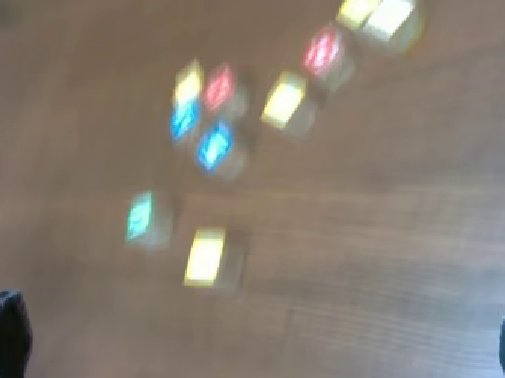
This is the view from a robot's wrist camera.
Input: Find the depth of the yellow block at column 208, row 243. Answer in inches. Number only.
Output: 14.9
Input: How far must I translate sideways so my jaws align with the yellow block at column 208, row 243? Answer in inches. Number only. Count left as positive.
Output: +1.7
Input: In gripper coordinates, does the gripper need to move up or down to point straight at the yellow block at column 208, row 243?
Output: down
